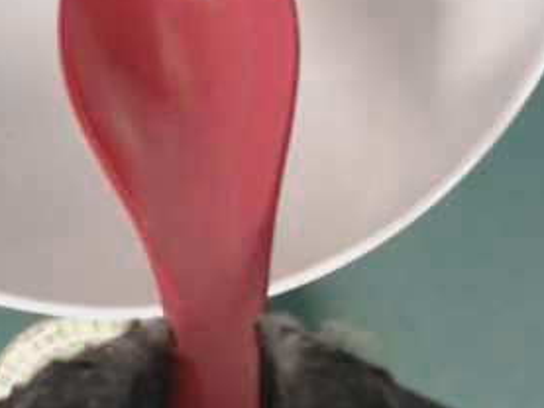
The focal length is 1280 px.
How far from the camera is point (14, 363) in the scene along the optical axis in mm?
280

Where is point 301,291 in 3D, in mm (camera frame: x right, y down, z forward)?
(7, 20, 291)

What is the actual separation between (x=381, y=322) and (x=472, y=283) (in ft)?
0.076

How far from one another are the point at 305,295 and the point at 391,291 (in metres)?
0.020

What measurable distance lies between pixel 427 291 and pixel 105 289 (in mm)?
102

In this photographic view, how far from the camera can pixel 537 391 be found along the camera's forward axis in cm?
29.8

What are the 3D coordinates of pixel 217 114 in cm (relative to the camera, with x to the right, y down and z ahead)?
(-0.7, -1.2, 17.2)

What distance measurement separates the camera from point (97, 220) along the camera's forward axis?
217 mm

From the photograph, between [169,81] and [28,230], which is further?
[28,230]

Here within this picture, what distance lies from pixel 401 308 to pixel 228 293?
0.433 feet

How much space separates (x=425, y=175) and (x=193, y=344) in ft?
0.176

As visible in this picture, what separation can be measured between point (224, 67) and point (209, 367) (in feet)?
0.136

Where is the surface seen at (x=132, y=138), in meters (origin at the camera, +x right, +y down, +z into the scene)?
(-0.019, -0.009, 0.173)

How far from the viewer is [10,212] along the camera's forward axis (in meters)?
0.214

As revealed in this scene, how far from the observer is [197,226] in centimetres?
16.8

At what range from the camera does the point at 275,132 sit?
0.172 meters

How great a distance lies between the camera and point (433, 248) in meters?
0.281

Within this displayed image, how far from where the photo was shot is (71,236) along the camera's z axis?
21.3 cm

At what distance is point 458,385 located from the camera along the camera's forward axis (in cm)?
30.0
